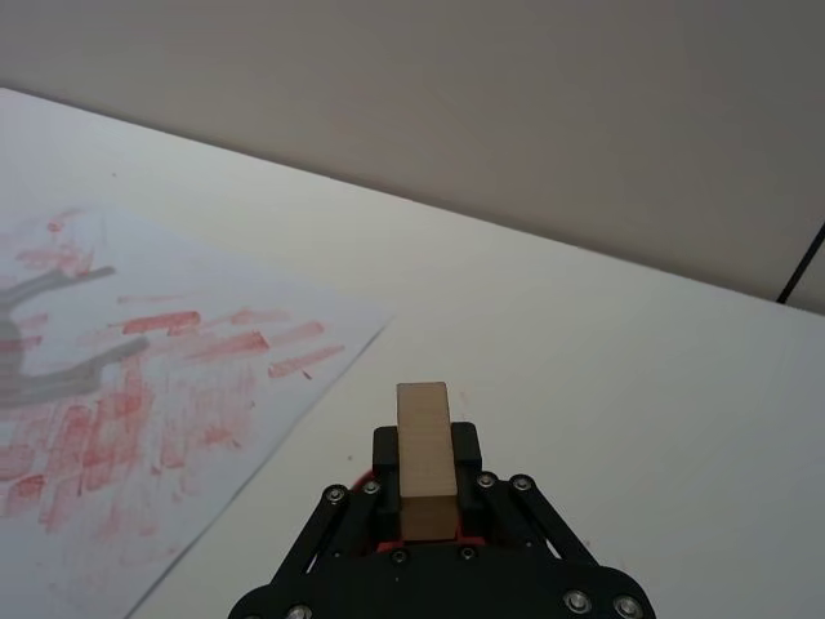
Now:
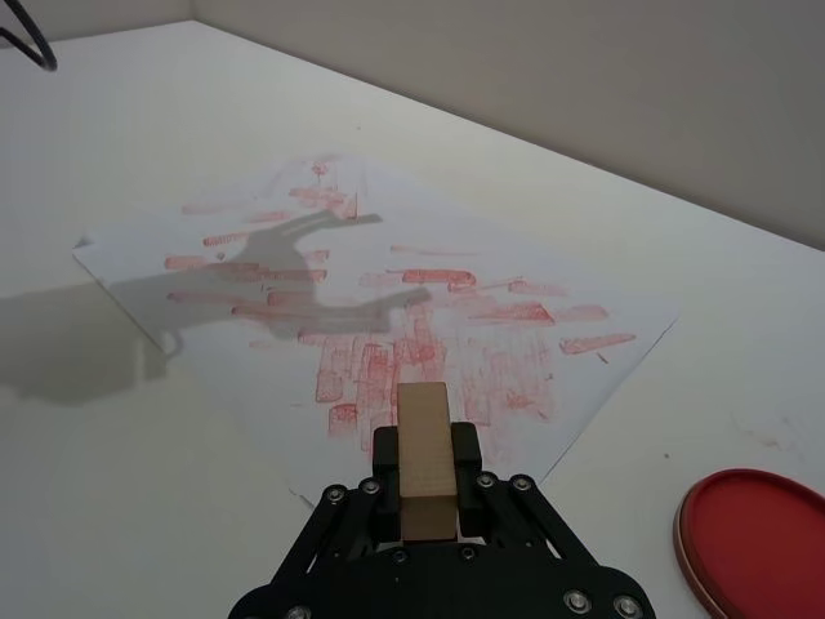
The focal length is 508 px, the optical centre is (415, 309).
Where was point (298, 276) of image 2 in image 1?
[7, 347]
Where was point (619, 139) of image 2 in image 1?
[361, 154]
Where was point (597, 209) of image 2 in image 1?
[337, 225]
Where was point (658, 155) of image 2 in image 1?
[395, 164]
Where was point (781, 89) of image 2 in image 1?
[470, 98]
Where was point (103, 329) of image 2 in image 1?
out of view
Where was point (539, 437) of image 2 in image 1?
[228, 467]
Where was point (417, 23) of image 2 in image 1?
[160, 59]
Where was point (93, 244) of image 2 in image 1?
out of view
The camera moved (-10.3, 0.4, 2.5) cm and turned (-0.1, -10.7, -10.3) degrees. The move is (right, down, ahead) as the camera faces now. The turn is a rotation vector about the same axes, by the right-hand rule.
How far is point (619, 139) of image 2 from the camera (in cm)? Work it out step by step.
Same point in image 1: (361, 154)
Lens distortion: small
Corrected for the turn = (361, 154) rotated by (0.1, 10.7, 10.3) degrees = (484, 154)
Parallax in x = 484 - 619 = -135 px
Pixels from centre = 484 - 415 = 69 px
Depth = (focal length × move right - pixels from centre × move ahead) / parallax = (508 × (-10.3) - 69 × 2.5) / (-135) = (-5232.4 - 172.5) / (-135) = -5404.9 / (-135) = 40.0 cm
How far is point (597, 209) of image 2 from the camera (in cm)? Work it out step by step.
Same point in image 1: (337, 225)
Lens distortion: small
Corrected for the turn = (337, 225) rotated by (0.1, 10.7, 10.3) degrees = (448, 221)
Parallax in x = 448 - 597 = -149 px
Pixels from centre = 448 - 415 = 33 px
Depth = (focal length × move right - pixels from centre × move ahead) / parallax = (508 × (-10.3) - 33 × 2.5) / (-149) = (-5232.4 - 82.5) / (-149) = -5314.9 / (-149) = 35.7 cm
